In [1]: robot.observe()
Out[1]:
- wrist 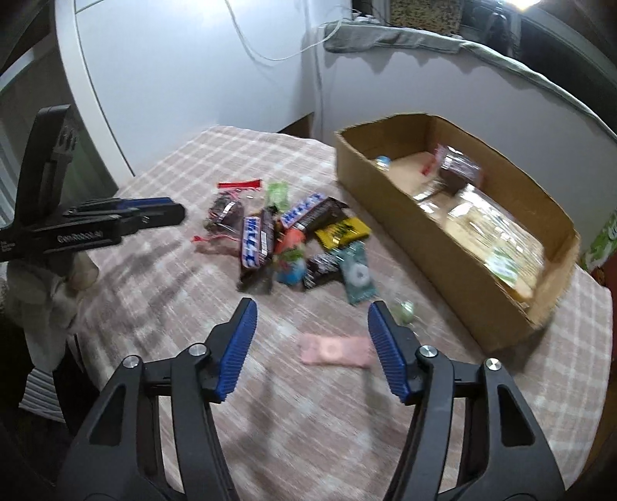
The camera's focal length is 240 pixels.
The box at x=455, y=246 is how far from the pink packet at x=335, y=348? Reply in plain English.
That's roughly 10.8 centimeters.
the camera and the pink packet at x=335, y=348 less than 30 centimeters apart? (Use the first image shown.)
Yes.
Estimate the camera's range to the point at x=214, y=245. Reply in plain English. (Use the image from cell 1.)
23.1 centimeters or so.
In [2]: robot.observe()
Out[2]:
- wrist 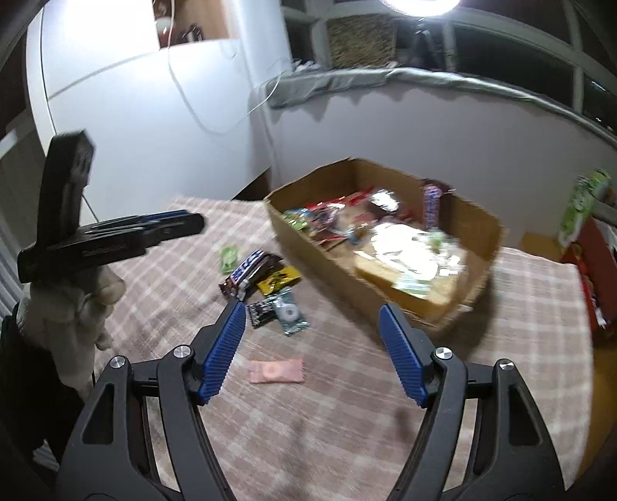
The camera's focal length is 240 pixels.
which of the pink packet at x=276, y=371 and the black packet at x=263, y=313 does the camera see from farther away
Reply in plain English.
That would be the black packet.
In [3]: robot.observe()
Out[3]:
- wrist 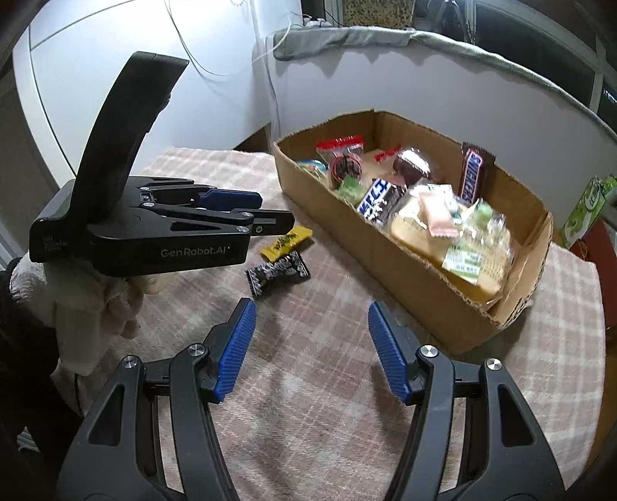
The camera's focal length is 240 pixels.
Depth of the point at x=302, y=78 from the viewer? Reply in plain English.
It's roughly 58.8 centimeters from the lens.
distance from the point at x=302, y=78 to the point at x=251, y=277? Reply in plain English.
About 65.4 centimeters, straight-line.
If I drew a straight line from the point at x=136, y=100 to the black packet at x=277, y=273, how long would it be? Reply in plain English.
I'd say 15.9 centimeters.
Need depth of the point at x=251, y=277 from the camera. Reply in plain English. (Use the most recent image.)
The camera is 19.9 centimeters from the point at x=251, y=277.
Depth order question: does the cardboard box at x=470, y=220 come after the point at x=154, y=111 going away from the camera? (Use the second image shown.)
No.
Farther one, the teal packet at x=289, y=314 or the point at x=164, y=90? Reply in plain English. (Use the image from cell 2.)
It's the point at x=164, y=90.
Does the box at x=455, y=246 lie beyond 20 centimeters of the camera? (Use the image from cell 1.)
No.
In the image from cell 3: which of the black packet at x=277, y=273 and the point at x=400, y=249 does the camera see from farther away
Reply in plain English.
Looks like the black packet at x=277, y=273.
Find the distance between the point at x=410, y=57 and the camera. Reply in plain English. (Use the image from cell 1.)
43.9 centimeters.
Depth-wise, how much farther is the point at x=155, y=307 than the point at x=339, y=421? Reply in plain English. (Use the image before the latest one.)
by 11.8 centimeters
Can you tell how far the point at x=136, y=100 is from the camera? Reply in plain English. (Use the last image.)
I'd estimate 6.4 centimeters.
